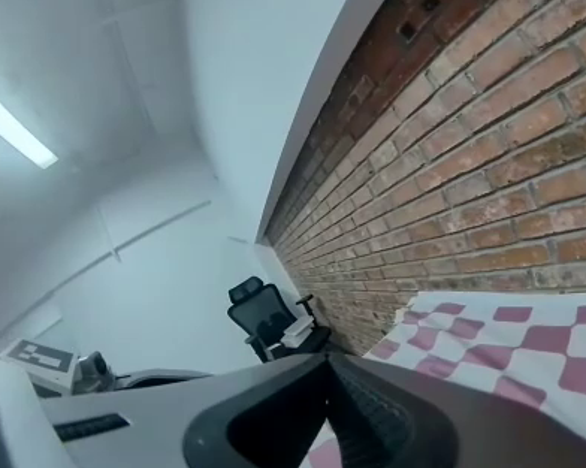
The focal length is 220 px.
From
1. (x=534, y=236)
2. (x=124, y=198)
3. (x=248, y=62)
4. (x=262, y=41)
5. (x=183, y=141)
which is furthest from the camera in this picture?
(x=183, y=141)

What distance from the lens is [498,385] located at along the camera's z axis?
8.43 inches

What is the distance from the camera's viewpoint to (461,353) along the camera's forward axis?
32.8 cm

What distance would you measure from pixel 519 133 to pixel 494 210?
0.531 feet

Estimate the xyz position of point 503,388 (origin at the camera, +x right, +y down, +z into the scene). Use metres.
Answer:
(0.302, 0.231, 0.204)

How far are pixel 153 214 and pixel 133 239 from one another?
358mm

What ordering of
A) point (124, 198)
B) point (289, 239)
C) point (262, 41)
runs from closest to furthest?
1. point (262, 41)
2. point (289, 239)
3. point (124, 198)

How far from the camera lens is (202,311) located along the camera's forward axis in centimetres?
238.2

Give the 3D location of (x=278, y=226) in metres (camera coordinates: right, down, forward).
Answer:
(-0.118, -0.062, 1.867)

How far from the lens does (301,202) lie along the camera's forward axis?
1.228 meters

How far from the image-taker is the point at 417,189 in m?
0.517

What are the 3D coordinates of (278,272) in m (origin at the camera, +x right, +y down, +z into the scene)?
(-0.164, 0.434, 2.529)

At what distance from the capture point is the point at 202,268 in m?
2.474

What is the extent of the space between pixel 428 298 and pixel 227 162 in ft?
5.421

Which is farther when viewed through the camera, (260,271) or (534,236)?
(260,271)

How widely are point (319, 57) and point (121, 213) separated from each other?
284.5 cm

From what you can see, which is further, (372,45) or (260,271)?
(260,271)

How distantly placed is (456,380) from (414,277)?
1.384ft

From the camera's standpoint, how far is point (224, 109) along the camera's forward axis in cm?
121.2

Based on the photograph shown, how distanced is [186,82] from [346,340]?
112.70 inches

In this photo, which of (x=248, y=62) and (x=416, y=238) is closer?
(x=416, y=238)

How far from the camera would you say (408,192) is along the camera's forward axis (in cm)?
54.7

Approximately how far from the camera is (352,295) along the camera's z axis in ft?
3.914
